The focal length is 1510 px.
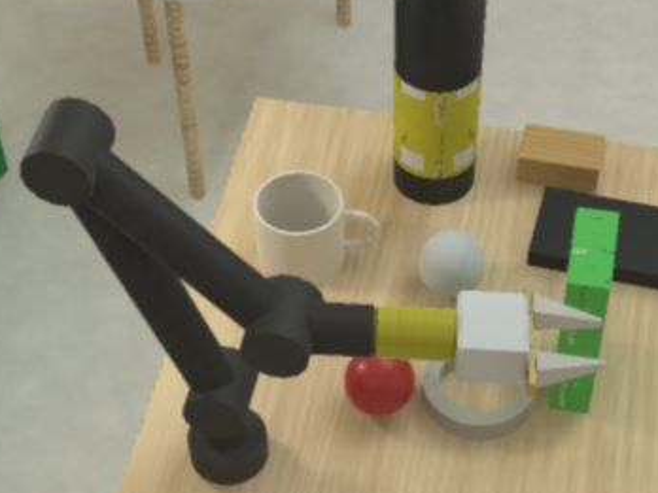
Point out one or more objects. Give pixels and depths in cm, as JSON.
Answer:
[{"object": "box", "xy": [643, 240], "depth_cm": 152.5}, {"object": "ball", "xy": [452, 263], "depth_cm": 145.9}, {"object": "mug", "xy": [305, 212], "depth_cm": 156.7}, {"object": "block", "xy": [560, 157], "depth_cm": 158.8}]

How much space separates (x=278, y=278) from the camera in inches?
46.01

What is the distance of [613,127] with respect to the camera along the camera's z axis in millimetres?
2799

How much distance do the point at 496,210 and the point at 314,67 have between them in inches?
54.92

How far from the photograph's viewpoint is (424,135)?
1526mm

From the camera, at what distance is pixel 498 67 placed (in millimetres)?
2923

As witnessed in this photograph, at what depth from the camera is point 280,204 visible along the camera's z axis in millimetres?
1552

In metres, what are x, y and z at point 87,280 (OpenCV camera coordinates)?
(-0.406, 0.058, 2.571)

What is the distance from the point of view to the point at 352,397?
1.38 meters

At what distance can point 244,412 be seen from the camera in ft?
4.24

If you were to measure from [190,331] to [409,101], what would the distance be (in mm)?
392

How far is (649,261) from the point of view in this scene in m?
1.50

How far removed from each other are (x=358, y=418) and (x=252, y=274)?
0.31m

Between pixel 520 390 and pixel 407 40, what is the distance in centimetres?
35.0

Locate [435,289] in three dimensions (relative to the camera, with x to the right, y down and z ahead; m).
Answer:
(0.105, 0.042, 1.480)
